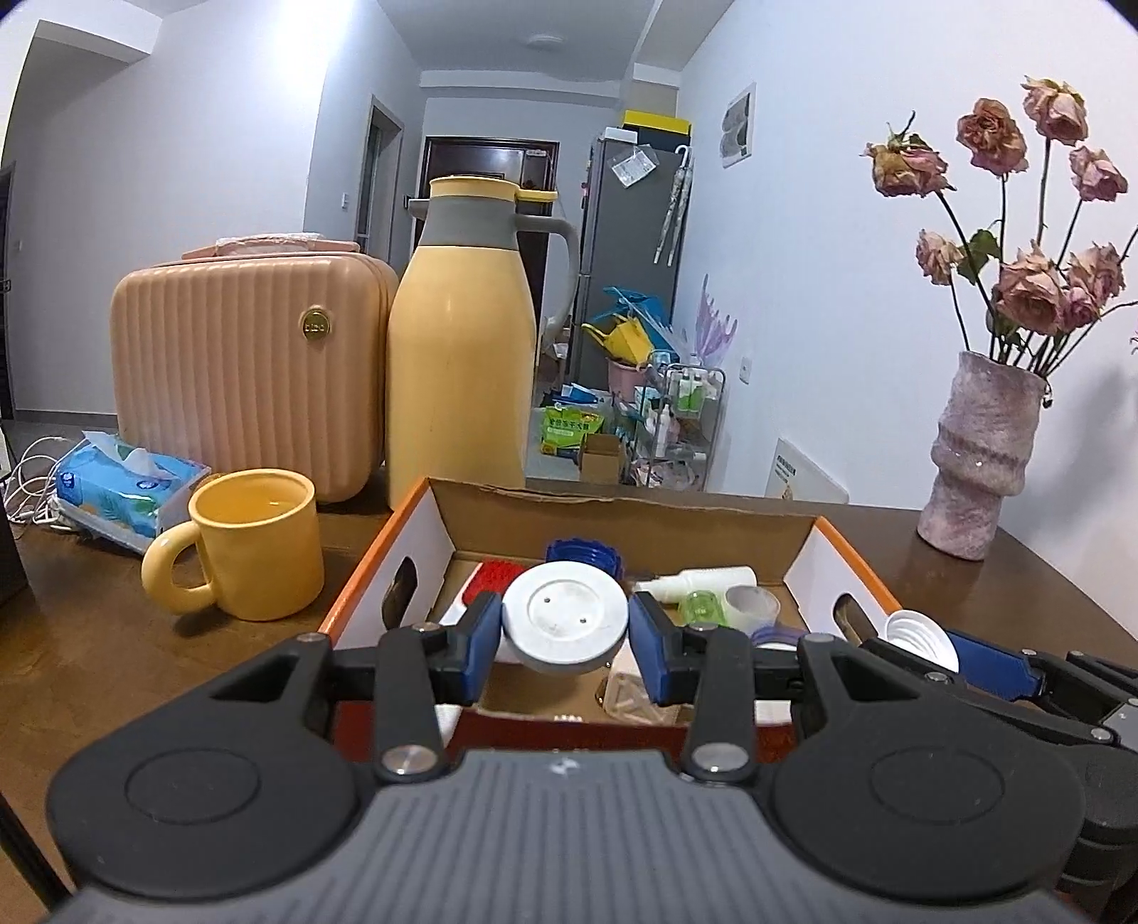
Should I tell someone to clear more table space for the white lid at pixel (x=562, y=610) than for the yellow mug?
=> No
A list of the two items meant to run from left to right was accidentally written right to left. Which item heads that mistaken list, the white lid or the yellow mug?
=> The white lid
Swiping on a touchscreen showing this image from the white lid straight over to the yellow mug, would the swipe go right or left?
=> Left
If the yellow mug were used as a stand-in for the size of the white lid, would that underestimate or overestimate the size of the white lid?
=> Overestimate
Assuming the yellow mug and the white lid were identical in real size, which would cover more pixels, the white lid or the yellow mug?
=> The white lid
If the two were slid sideways, each keeping its distance from the camera, until they overlapped in the picture, which of the white lid or the yellow mug would be on top?
=> The white lid
